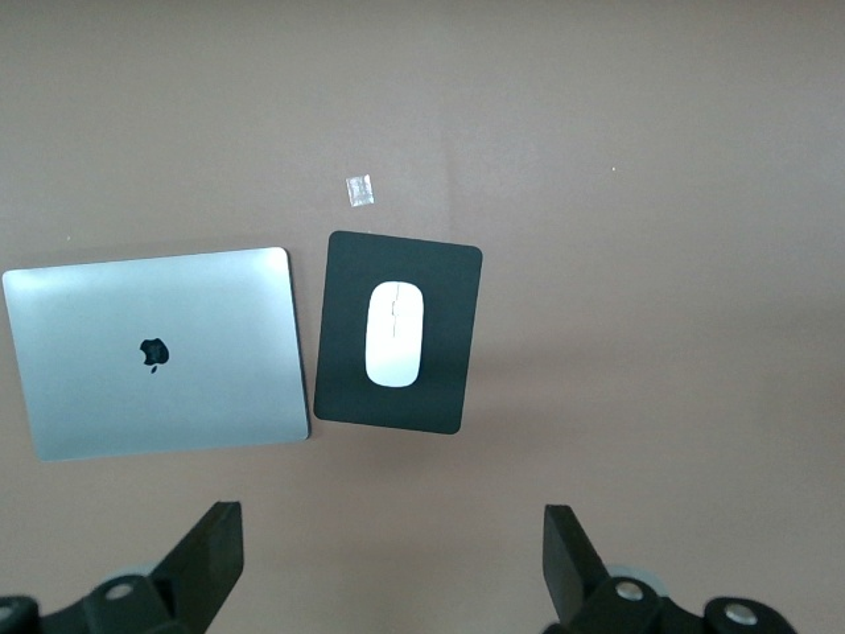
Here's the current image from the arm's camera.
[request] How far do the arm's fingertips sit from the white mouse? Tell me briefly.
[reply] Around 0.390 metres, I'd say.
